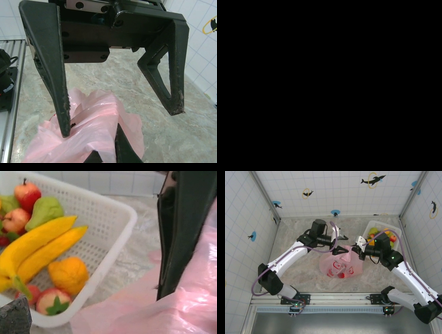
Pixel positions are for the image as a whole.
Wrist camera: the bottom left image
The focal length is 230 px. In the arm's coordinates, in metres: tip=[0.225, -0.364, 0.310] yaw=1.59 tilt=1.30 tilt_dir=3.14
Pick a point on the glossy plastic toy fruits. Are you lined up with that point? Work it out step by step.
Glossy plastic toy fruits: at (32, 251)
Going straight down, the gripper lands at: (134, 317)
Gap right in the picture ~ -0.168 m
Gap up in the picture ~ 0.235 m
Picture right, in the arm's axes = (cos(yaw), sin(yaw)) = (cos(1.59), sin(1.59)) = (-0.019, 1.000)
Picture up, in the arm's axes = (-sin(yaw), cos(yaw)) = (-1.000, -0.019)
Move = gap right * picture right + gap up * picture up = -0.168 * (-0.019, 1.000) + 0.235 * (-1.000, -0.019) = (-0.232, -0.172) m
Goal = tip + move = (0.225, -0.364) + (-0.232, -0.172) = (-0.007, -0.536) m
Length of the move = sqrt((-0.232)**2 + (-0.172)**2) = 0.289 m
Lined up (within 0.02 m)? 0.289 >= 0.02, so no
